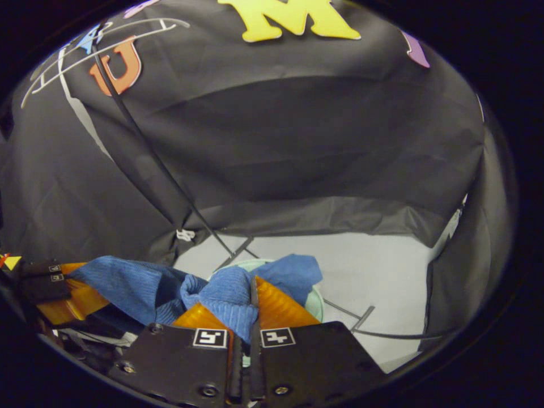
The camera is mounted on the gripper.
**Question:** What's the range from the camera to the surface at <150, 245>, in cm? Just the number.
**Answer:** 90.7

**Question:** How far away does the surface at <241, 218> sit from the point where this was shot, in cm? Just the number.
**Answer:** 93.4

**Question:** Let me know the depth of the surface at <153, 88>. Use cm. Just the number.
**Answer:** 36.3

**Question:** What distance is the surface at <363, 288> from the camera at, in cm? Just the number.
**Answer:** 66.7

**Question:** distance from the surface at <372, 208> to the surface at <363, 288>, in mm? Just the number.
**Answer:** 471

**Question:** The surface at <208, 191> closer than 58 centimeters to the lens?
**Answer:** nope

